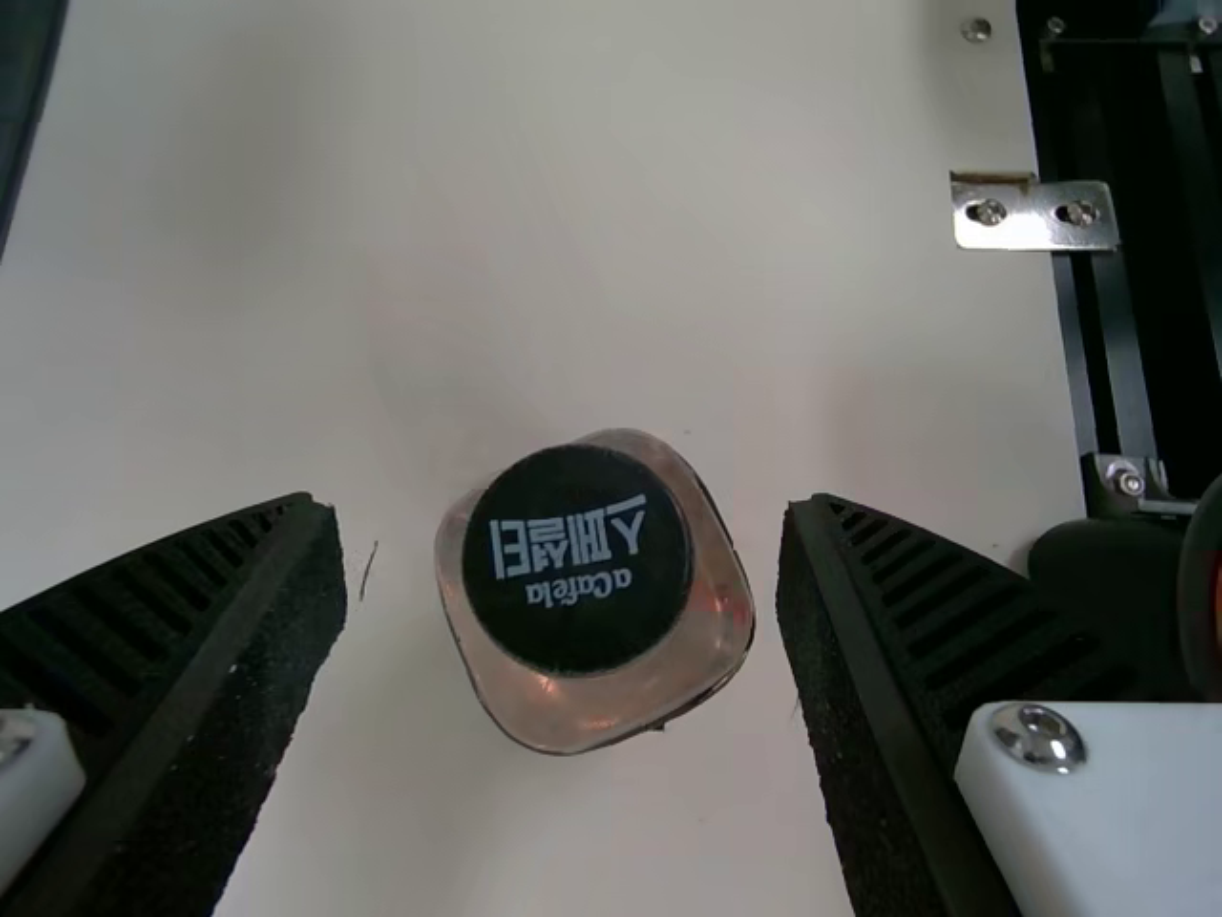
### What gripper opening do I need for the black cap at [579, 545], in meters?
0.037

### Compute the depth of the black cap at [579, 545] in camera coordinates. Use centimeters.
12.2

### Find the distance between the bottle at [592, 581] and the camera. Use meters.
0.121

